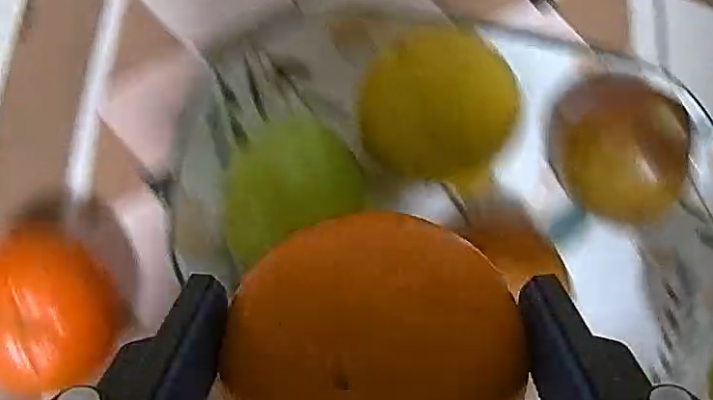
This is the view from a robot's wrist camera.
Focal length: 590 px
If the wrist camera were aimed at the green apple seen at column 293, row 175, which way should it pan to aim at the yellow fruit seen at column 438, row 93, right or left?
right
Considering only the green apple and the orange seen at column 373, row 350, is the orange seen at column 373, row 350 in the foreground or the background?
the foreground
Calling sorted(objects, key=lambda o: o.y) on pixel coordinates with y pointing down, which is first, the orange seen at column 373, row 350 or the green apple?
the green apple
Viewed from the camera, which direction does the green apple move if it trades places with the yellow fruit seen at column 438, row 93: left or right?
right
